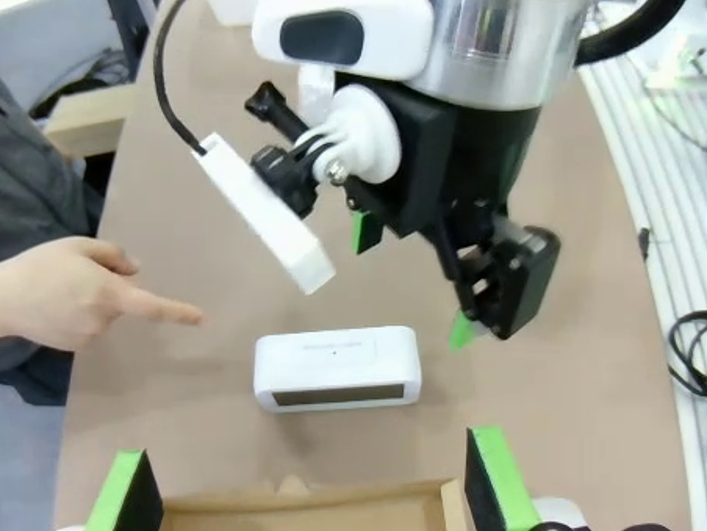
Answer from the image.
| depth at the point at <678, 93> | 85.0cm. |
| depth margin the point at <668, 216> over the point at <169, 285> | 17.3cm. |
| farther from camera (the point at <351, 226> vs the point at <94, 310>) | The point at <351, 226>. |
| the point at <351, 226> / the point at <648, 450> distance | 37.2cm. |
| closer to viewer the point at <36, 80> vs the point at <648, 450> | The point at <648, 450>. |
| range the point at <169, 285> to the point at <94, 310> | 18.1cm. |
